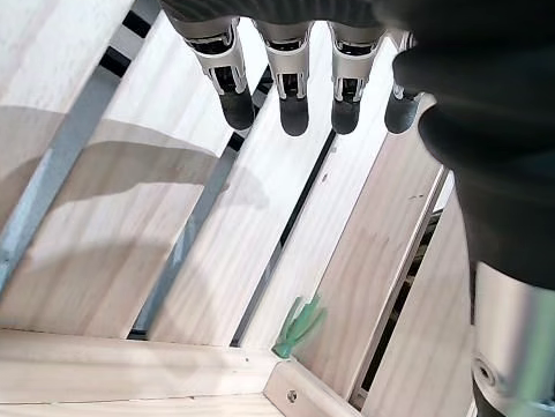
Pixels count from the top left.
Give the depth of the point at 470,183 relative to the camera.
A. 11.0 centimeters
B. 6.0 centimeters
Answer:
B
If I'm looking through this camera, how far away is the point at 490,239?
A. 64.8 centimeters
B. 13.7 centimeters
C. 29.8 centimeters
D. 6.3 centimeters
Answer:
D
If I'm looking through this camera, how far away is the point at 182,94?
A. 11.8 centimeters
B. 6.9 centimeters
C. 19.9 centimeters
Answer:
C
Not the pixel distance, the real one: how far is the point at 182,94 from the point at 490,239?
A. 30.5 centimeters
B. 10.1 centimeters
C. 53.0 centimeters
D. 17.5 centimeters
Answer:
D
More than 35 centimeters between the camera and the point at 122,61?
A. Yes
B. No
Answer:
B
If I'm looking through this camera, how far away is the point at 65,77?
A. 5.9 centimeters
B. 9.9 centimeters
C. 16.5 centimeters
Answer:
C
